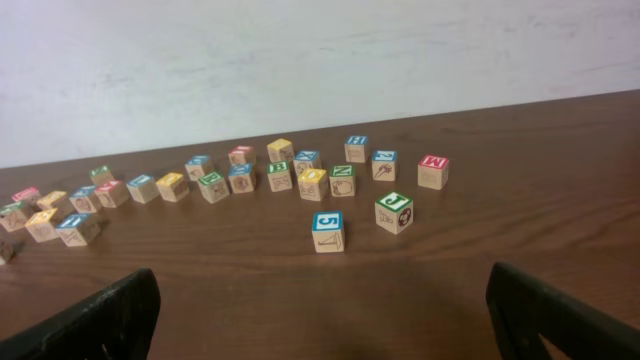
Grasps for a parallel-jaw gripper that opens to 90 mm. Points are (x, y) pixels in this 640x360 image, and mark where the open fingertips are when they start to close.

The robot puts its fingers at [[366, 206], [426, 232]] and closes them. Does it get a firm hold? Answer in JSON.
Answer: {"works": true}

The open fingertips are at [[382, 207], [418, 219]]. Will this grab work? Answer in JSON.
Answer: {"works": true}

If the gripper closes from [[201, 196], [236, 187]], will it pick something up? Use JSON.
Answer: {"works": false, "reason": "blocked"}

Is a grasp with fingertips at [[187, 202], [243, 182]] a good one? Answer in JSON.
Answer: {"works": false, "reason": "blocked"}

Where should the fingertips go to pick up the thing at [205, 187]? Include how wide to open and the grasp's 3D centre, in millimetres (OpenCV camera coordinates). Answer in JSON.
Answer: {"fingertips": [[201, 203], [229, 184]], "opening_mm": 51, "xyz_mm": [-142, 21, 461]}

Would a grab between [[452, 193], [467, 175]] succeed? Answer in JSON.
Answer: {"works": false, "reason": "misses"}

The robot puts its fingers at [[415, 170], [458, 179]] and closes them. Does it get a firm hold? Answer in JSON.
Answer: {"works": true}

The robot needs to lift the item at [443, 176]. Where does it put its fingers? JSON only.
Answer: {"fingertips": [[409, 168], [461, 189]]}

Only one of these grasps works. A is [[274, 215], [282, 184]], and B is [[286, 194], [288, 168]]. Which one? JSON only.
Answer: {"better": "B", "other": "finger_hits_object"}

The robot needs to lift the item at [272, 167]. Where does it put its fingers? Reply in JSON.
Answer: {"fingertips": [[264, 184], [299, 179]]}

